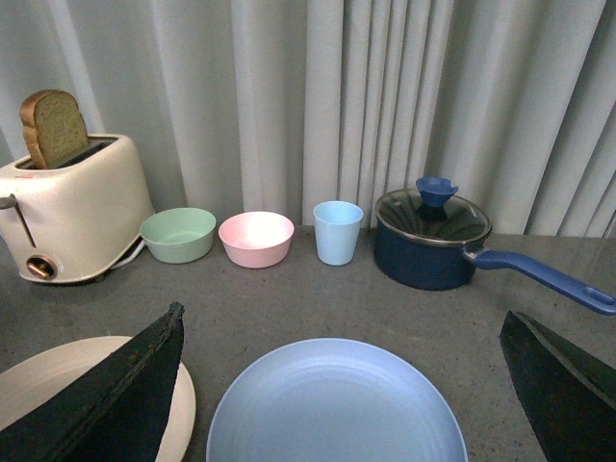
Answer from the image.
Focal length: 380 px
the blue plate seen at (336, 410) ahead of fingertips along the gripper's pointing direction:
6 in
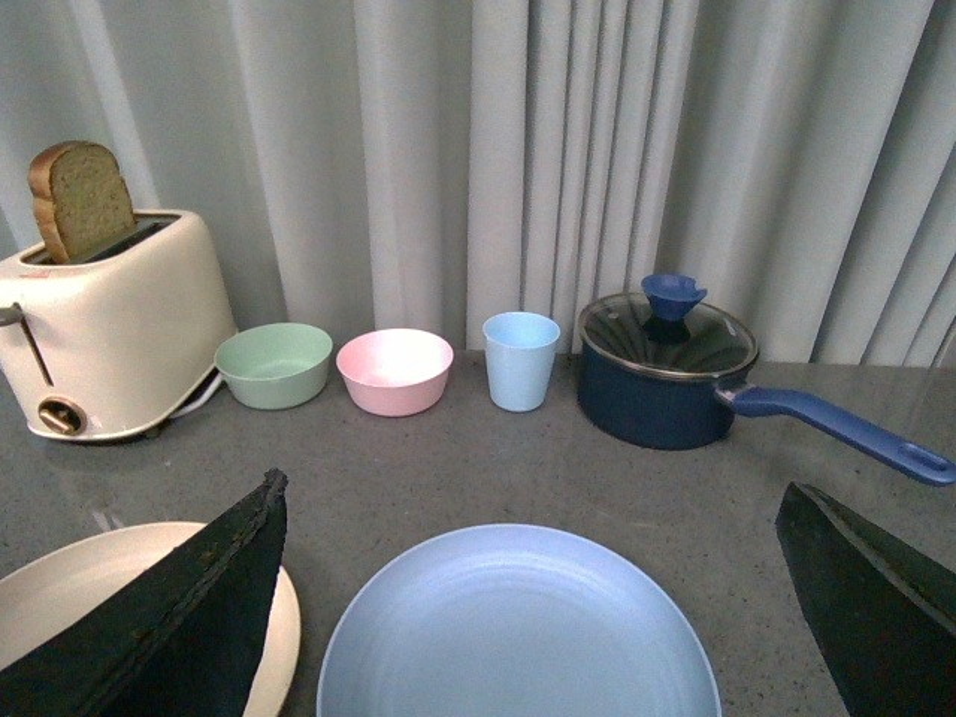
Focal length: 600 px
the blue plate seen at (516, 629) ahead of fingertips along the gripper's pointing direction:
7 in
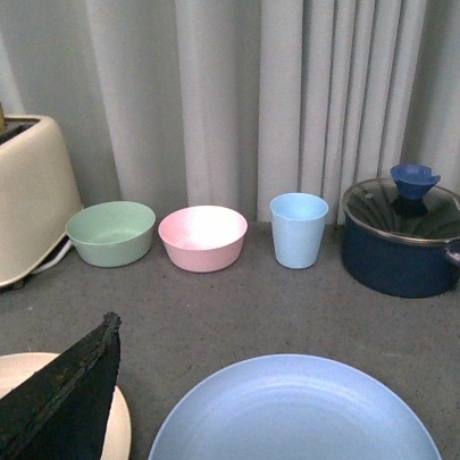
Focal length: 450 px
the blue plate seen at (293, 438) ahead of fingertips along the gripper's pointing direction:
7 in
